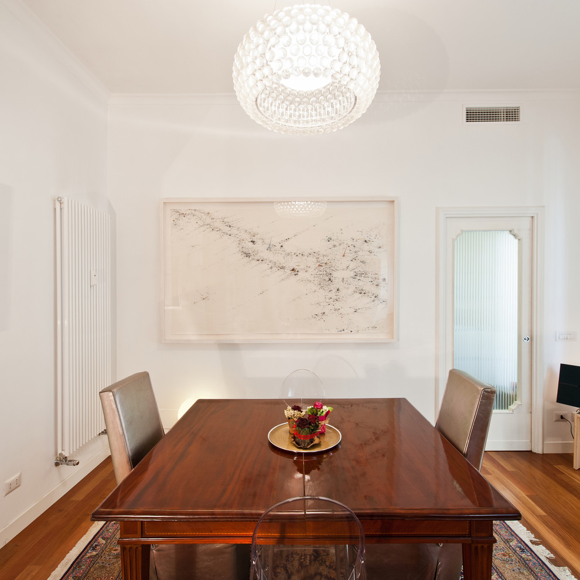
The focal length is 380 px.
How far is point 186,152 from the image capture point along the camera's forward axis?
3.26m

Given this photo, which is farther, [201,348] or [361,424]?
[201,348]

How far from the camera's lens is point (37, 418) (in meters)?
2.35

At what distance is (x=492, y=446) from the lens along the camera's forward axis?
3260 mm

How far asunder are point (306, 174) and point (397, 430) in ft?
7.28

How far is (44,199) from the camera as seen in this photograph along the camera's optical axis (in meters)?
2.43

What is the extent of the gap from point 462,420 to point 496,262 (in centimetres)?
200

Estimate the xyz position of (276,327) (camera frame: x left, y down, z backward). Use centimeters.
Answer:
(11, 32, -324)

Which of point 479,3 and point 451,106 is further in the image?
point 451,106

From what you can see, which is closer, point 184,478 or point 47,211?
point 184,478

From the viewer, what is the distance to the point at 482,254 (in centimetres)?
327

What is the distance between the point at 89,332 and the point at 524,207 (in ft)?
11.9

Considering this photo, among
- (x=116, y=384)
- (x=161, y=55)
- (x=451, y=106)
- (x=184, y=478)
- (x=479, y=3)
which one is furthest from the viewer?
(x=451, y=106)

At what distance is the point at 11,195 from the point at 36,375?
1078 mm

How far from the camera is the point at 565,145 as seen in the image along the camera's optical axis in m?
3.21

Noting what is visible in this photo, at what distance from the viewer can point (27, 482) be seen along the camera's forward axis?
2258mm

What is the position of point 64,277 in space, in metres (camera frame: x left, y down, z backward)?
(1.51, -0.08, -2.55)

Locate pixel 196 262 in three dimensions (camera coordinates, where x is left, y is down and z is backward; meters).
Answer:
(0.79, -0.23, -3.24)

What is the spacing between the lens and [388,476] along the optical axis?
1341mm

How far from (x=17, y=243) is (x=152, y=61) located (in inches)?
63.0

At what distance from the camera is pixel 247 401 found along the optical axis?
2240mm

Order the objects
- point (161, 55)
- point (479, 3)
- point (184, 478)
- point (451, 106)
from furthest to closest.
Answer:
point (451, 106)
point (161, 55)
point (479, 3)
point (184, 478)

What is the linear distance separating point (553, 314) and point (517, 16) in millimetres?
2243
